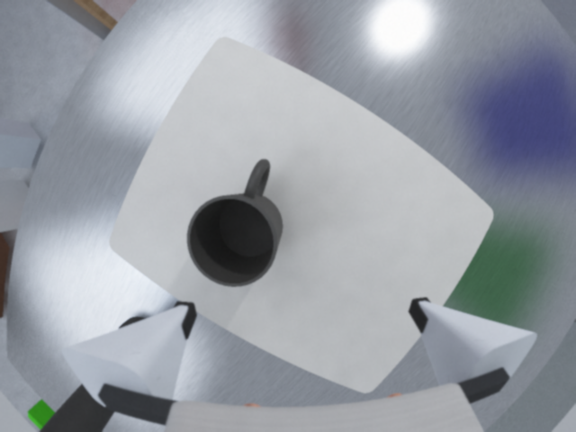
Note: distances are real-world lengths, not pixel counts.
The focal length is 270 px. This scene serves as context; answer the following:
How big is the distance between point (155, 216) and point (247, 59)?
0.225 m

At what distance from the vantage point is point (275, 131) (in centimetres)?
29.1

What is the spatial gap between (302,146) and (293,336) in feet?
0.769

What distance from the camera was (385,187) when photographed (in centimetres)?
29.4

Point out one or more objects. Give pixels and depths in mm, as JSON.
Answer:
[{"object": "mug", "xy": [237, 233], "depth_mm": 301}]

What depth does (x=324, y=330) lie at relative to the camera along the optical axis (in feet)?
1.034

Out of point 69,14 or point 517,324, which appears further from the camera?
point 69,14

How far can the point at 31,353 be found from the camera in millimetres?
353

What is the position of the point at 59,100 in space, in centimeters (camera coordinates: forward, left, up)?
(107.3, 137.9, 69.9)

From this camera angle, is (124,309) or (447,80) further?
(124,309)

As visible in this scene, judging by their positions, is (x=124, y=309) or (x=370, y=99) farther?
(x=124, y=309)

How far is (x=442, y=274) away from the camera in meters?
0.303

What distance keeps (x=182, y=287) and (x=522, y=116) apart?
0.556 meters

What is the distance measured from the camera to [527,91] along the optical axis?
10.58 inches

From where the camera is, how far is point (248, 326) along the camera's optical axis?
1.041ft

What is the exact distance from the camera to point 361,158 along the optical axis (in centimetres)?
29.1

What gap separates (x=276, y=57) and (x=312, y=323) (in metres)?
0.332

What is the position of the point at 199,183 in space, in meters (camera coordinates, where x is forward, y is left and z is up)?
(0.300, 0.105, 0.039)
